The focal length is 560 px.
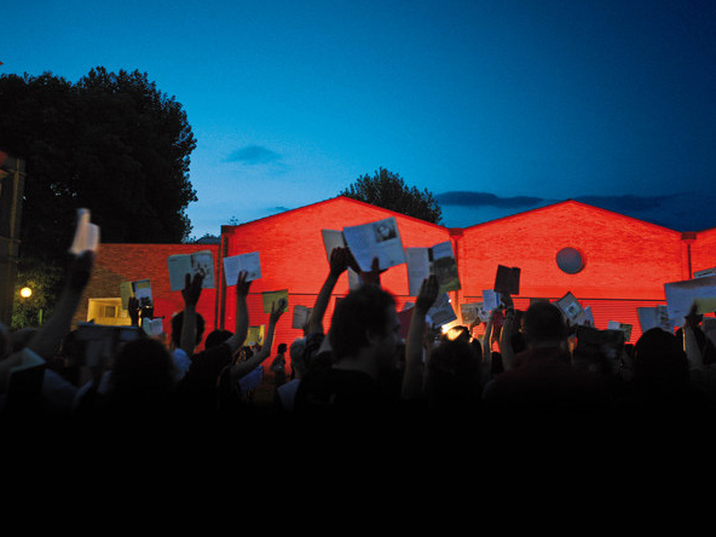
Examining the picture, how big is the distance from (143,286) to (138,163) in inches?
1065

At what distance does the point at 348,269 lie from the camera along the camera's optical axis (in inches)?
179

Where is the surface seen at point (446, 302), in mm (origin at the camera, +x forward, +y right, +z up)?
(6574, 1051, -408)

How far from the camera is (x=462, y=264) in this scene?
88.5 ft

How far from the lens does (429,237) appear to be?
2739cm

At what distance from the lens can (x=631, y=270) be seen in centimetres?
2697

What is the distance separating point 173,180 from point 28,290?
1540cm

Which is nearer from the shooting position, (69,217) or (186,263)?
(186,263)

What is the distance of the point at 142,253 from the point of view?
27312 millimetres

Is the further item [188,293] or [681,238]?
[681,238]

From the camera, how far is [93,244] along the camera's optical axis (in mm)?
2685

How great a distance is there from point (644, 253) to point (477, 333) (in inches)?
386

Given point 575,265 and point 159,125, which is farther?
point 159,125

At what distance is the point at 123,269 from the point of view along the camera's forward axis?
27.1 m

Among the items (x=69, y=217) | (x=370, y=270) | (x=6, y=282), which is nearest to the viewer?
(x=370, y=270)

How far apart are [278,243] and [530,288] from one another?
12276 mm

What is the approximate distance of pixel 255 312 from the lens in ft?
83.1

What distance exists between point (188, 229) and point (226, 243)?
2132 centimetres

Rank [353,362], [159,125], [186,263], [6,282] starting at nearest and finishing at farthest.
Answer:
[353,362] < [186,263] < [6,282] < [159,125]

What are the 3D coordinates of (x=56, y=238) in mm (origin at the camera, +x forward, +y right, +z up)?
(30827, -16735, 1643)

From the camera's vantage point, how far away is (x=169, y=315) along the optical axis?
25796mm

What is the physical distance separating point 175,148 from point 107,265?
1641 centimetres

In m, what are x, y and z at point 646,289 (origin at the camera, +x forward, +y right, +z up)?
(26.84, 13.93, -1.02)
